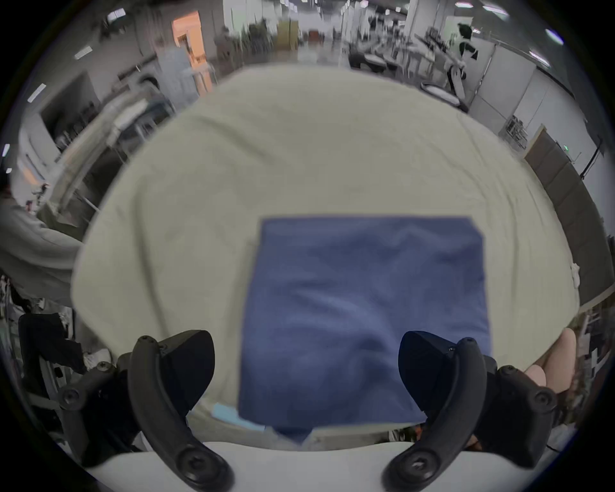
Q1. Guess how far the point at 219,289 is from the lens. (in m) Use a full sentence.
A1. The camera is separated from the point at 219,289 by 0.171 m.

Q2. How far from the camera would you say the point at 273,205 is (m)? Use a full sentence.
A2. The z-distance from the camera to the point at 273,205 is 0.209 m.

Q3. Along the optical axis, what's the offset from the point at 186,279 to the point at 300,147 (m)? Use a full sentence.
A3. Depth-wise, the point at 300,147 exceeds the point at 186,279 by 0.088 m.

Q4. What distance is the point at 289,246 from the camera at (m)? Use a full sentence.
A4. Looking through the camera, the point at 289,246 is about 0.192 m away.

Q5. Range to the point at 336,283 (m)? Use a full sentence.
A5. The point at 336,283 is at a depth of 0.183 m.

Q6. camera to the point at 439,138 distance pls
(in m) Use a full sentence.
A6. The point at 439,138 appears at a camera distance of 0.327 m.

